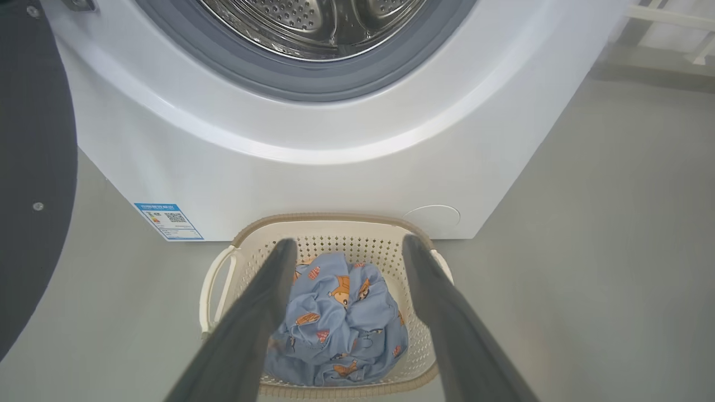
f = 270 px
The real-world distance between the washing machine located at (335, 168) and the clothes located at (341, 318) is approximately 191 millimetres.
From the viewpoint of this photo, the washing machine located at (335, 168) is 366 millimetres away.
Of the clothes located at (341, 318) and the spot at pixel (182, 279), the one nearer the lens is the clothes located at (341, 318).
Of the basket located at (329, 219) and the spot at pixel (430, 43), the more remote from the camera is the basket located at (329, 219).
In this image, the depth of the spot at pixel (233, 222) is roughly 450 millimetres.
